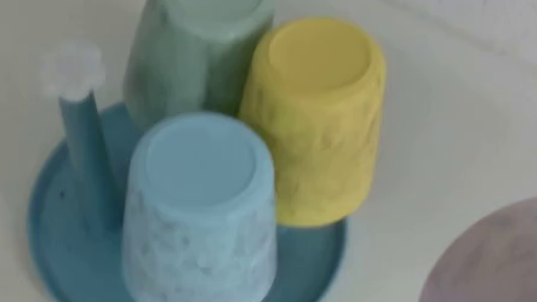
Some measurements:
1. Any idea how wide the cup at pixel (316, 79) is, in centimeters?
6.5
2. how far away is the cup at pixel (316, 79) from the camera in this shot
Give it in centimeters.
32.2
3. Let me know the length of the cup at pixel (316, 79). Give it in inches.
3.9
